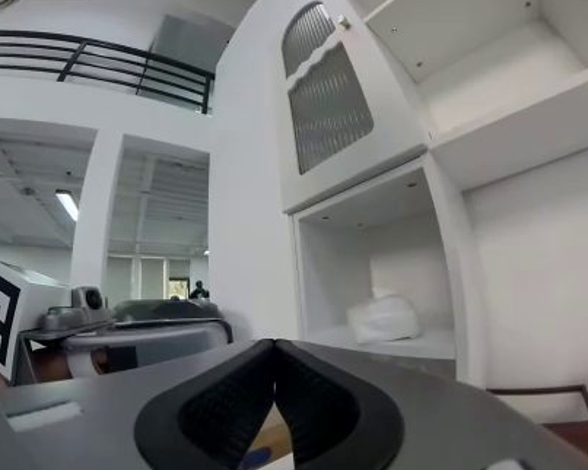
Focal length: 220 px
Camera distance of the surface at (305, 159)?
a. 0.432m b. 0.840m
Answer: a.
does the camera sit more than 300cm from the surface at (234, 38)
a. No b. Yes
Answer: a.
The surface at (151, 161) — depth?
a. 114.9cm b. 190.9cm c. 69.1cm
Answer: b.
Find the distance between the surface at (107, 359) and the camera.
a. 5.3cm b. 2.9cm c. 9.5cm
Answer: c.
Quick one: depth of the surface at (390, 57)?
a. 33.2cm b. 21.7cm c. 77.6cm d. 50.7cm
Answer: a.
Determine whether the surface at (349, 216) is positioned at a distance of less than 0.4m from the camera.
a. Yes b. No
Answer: b.
